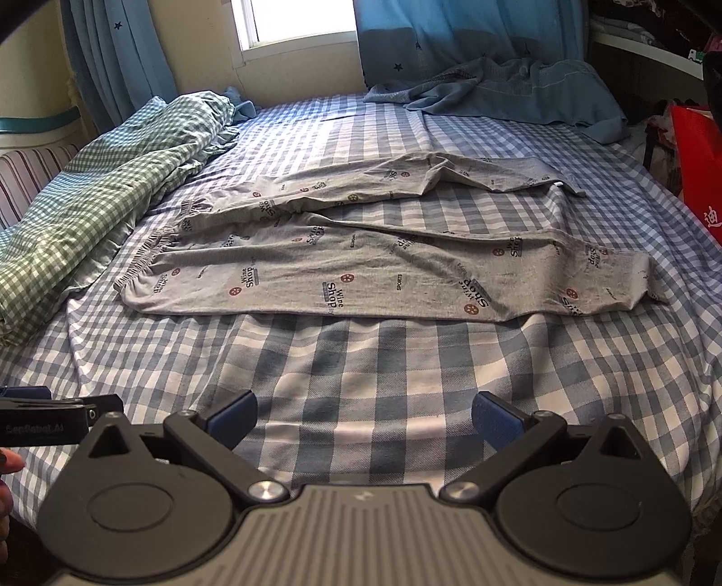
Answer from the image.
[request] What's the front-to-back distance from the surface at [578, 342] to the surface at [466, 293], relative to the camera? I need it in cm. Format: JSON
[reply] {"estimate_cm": 7.0}
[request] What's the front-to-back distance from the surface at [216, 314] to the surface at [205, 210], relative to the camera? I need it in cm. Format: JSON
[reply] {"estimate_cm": 20.3}
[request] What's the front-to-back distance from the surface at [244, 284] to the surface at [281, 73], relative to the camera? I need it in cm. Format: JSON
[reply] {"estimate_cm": 65.0}
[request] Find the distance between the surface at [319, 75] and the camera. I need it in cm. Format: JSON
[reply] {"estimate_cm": 109.9}
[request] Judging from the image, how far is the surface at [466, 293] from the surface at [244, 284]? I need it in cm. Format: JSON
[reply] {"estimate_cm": 28.6}
